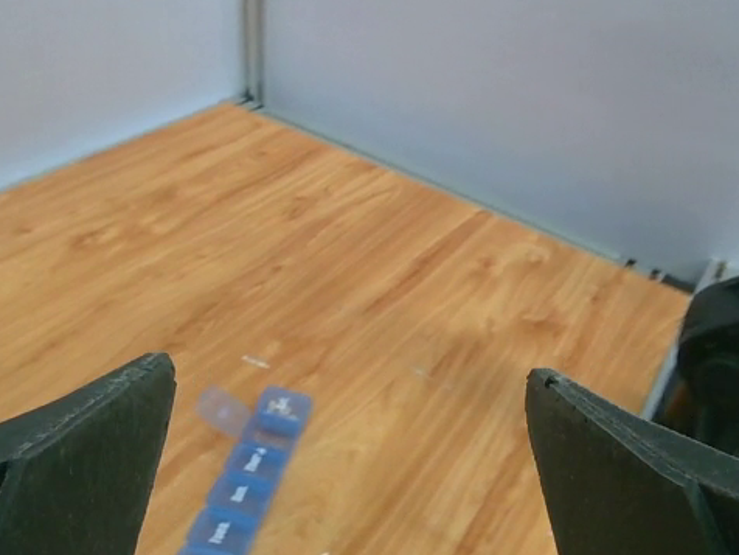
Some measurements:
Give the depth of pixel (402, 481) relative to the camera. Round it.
Estimated at 0.45 meters.
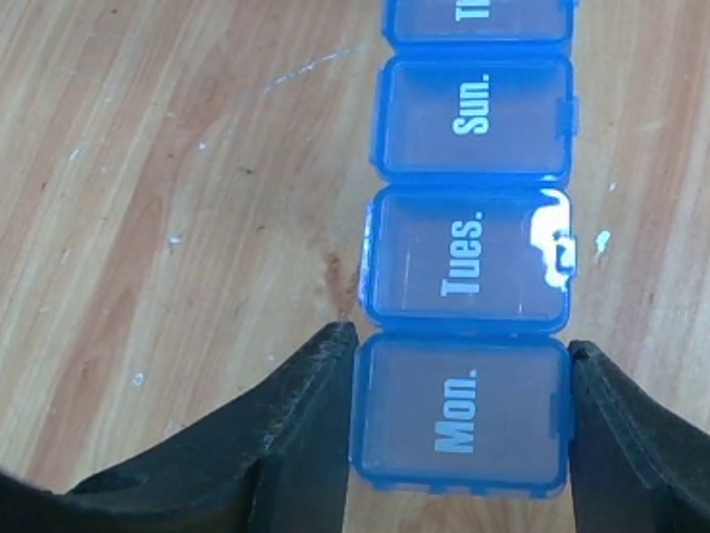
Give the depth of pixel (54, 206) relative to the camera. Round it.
Estimated at 0.24 meters.
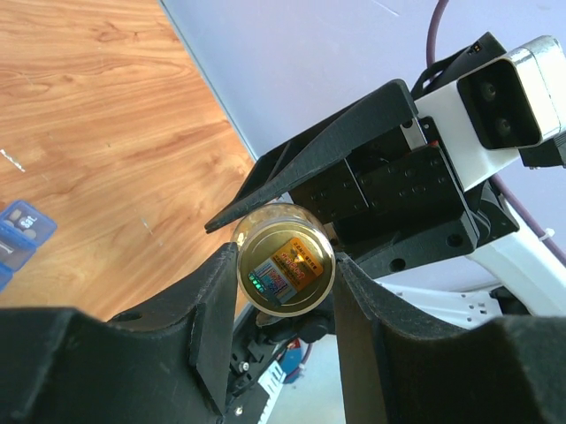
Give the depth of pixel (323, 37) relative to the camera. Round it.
Estimated at 0.62 meters.
